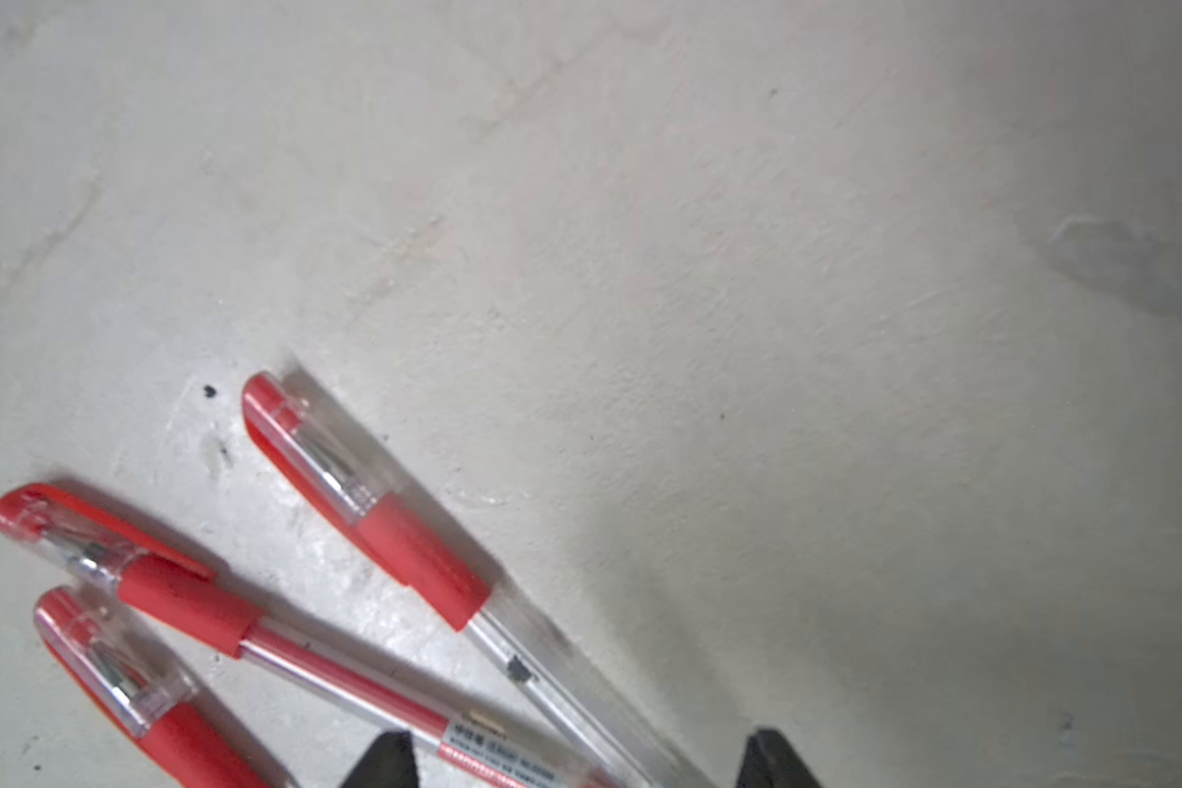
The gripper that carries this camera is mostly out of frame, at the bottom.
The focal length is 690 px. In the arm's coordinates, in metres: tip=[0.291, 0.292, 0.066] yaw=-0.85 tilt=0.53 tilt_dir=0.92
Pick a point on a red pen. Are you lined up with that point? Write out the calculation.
Red pen: at (428, 558)
Going straight down, the gripper lands at: (599, 657)
Gap right in the image: about -0.035 m
Gap up in the image: about 0.020 m
Image right, in the arm's axes = (cos(yaw), sin(yaw)) = (cos(-0.85), sin(-0.85)) = (0.660, -0.751)
Image up, in the arm's axes = (-sin(yaw), cos(yaw)) = (0.751, 0.660)
Move = gap right * image right + gap up * image up = -0.035 * (0.660, -0.751) + 0.020 * (0.751, 0.660) = (-0.008, 0.039) m
Goal = tip + move = (0.291, 0.292) + (-0.008, 0.039) = (0.283, 0.331) m
Distance to move = sqrt((-0.008)^2 + 0.039^2) = 0.040 m
Lined up (within 0.02 m)? 0.040 >= 0.02, so no
